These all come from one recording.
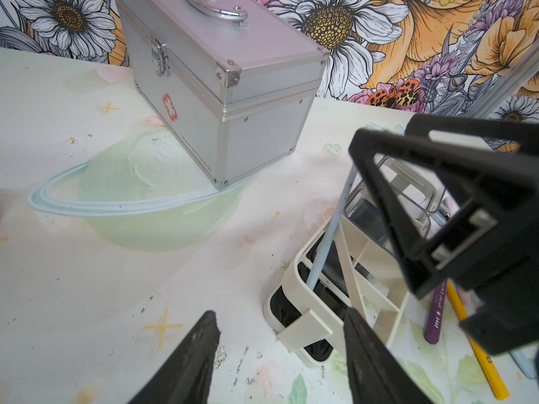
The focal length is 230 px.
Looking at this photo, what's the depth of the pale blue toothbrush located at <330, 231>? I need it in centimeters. 18.2 centimeters.
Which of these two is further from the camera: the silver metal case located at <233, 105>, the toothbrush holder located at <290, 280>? The silver metal case.
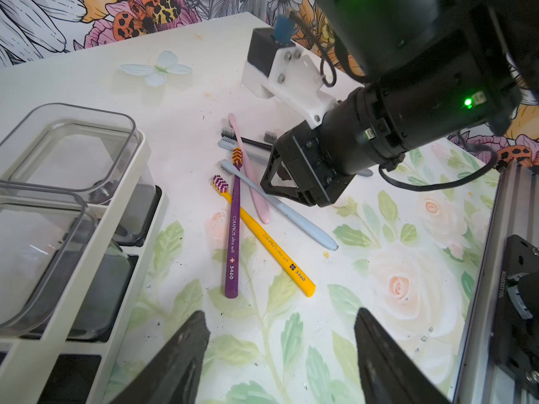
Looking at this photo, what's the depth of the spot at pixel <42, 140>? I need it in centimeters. 19.1 centimeters.
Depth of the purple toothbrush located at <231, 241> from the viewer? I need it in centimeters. 26.2 centimeters.
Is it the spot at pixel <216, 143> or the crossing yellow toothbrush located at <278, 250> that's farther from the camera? The spot at pixel <216, 143>.
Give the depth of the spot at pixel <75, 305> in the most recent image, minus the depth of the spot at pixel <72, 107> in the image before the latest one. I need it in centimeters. -20.7 centimeters.
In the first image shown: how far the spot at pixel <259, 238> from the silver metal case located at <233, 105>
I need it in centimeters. 15.3 centimeters.
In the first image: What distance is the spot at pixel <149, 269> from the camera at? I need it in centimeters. 25.0 centimeters.
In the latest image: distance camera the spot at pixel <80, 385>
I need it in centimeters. 18.6 centimeters.
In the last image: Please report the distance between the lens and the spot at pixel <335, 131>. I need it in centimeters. 17.6 centimeters.
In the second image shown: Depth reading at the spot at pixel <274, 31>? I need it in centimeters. 18.6 centimeters.
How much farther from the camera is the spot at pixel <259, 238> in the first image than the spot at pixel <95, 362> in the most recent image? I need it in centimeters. 10.1 centimeters.
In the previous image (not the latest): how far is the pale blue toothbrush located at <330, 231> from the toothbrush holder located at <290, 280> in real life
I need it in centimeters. 4.8 centimeters.
